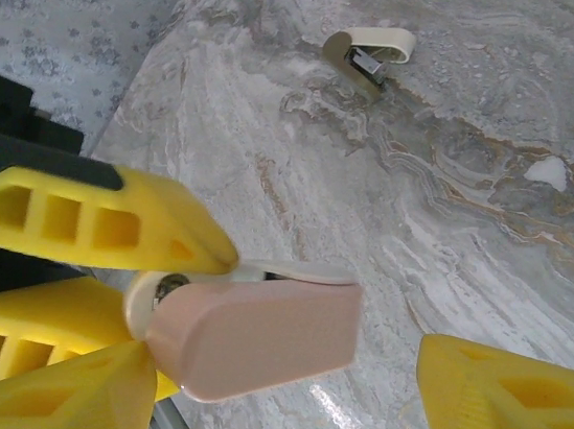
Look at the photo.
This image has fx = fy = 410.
Q: Report the point-to-point distance between the surface at (82, 383) and the surface at (188, 143). Tell me briefly.
A: Straight line: 39.6 cm.
Q: Give the 3D distance separating the surface at (33, 86) and the surface at (325, 77). Tell me briefly.
A: It's about 43.6 cm.
Q: how far away is the surface at (565, 241) from the surface at (327, 422)
Tell me briefly.
A: The distance is about 17.7 cm.
Q: Is the surface at (82, 383) farther from the camera than the surface at (188, 143), or is it the other way around? Tell me briefly.
A: The surface at (188, 143) is deeper.
Q: What's the depth to the surface at (327, 422)? Tell me briefly.
A: Estimated at 26.5 cm.
Q: Is the surface at (325, 77) at a shallower depth than the surface at (33, 86)? True or false?
A: True
Q: Quick one: the surface at (565, 241) or the surface at (393, 340), which is farther out from the camera? Tell me briefly.
A: The surface at (393, 340), it's more distant.
